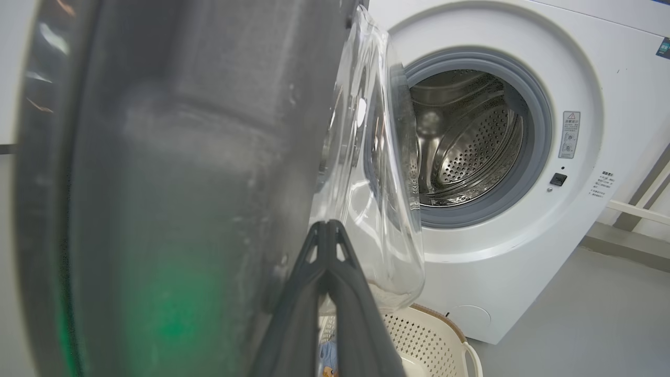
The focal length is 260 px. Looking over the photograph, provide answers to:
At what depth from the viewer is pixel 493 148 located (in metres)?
0.706

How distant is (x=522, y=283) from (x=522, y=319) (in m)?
0.295

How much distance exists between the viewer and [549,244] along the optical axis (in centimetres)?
47.1

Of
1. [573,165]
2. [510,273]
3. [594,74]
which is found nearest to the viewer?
[594,74]

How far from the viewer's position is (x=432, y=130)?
0.716 metres

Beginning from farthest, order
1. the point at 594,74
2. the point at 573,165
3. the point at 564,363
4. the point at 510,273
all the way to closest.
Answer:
1. the point at 564,363
2. the point at 510,273
3. the point at 573,165
4. the point at 594,74

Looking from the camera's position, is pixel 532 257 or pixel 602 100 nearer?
pixel 602 100

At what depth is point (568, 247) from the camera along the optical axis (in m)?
0.465

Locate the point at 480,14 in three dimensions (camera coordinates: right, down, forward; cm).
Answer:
(21.1, -23.8, 36.6)

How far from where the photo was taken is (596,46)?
340 millimetres

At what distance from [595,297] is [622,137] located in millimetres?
780

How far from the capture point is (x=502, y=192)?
0.475 meters

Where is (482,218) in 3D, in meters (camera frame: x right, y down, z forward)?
(0.287, 0.073, 0.499)

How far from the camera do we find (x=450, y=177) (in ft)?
2.482

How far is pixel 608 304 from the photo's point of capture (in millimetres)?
806

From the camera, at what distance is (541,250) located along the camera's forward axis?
47.9 centimetres

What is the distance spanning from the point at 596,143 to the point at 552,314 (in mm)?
614

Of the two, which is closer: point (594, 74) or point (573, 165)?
point (594, 74)

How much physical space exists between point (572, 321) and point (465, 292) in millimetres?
474

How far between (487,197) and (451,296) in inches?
9.30

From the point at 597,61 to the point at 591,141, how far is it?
125 millimetres

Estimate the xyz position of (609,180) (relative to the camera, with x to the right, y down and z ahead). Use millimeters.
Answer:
(449, -1, 403)
